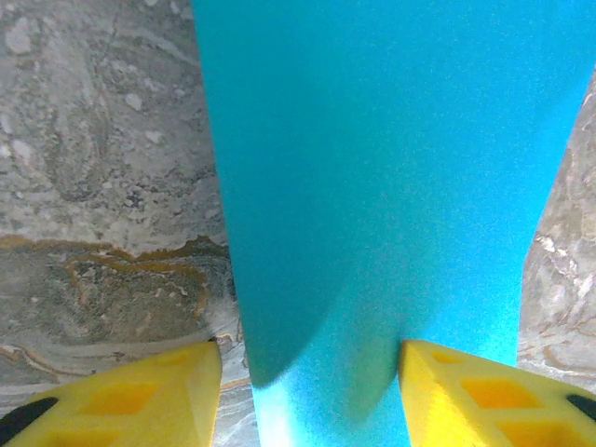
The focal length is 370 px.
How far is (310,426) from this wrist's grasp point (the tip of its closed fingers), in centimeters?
2.2

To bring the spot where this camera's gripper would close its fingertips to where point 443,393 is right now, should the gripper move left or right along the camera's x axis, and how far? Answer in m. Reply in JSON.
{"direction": "right", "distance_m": 0.024}

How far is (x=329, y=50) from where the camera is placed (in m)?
0.07

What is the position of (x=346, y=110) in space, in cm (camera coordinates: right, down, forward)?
(0.8, -2.2, 7.0)

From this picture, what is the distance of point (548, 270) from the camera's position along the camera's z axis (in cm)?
12.0

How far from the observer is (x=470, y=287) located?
99mm

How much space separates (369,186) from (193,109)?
0.04 metres

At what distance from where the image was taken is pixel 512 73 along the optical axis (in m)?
0.08

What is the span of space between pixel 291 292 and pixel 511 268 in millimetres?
66

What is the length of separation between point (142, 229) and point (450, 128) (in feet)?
0.22

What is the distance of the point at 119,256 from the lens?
0.249 ft

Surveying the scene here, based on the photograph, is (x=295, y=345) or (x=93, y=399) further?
(x=295, y=345)

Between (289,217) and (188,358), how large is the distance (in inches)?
1.49

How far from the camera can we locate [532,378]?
68 millimetres

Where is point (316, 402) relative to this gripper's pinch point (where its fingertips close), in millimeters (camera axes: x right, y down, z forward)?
(2, 13, 4)

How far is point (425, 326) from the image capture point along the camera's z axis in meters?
0.10

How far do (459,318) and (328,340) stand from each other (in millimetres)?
40

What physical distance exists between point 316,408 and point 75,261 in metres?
0.07

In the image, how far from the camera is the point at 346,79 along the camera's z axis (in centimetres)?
6.7

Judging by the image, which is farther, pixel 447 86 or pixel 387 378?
pixel 387 378

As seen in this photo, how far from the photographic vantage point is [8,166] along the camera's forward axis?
0.06m

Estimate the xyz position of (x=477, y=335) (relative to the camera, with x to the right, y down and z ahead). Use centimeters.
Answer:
(5.2, 3.3, 10.8)

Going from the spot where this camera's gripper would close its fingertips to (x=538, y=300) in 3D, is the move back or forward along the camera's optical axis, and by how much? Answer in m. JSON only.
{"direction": "forward", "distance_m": 0.032}

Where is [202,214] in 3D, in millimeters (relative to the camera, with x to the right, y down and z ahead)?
(-21, -2, 78)

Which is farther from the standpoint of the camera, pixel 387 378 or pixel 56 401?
pixel 387 378
